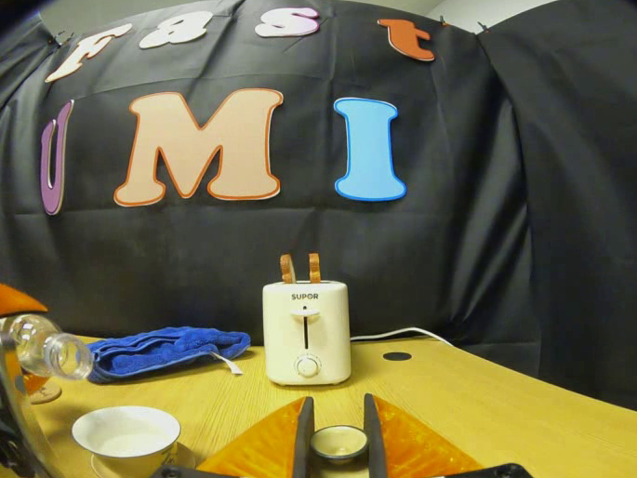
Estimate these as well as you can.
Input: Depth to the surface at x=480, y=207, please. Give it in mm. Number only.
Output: 687
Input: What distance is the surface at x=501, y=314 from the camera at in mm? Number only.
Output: 652
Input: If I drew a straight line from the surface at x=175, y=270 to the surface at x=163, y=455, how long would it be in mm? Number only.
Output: 545
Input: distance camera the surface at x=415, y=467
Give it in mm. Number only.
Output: 66
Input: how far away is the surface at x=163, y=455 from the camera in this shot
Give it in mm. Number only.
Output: 137
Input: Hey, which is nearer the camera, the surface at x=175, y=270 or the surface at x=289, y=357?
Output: surface at x=289, y=357
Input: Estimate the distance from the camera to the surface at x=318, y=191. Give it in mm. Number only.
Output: 690
